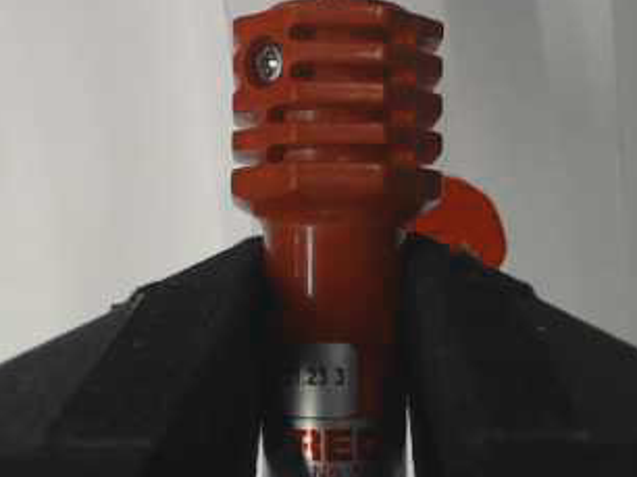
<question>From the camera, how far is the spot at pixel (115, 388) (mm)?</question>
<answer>100 millimetres.</answer>
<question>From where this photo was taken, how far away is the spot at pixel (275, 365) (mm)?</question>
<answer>150 millimetres.</answer>
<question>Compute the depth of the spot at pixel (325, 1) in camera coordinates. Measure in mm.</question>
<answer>150 millimetres.</answer>
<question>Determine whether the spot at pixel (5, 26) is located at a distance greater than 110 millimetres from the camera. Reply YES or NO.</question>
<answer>YES.</answer>
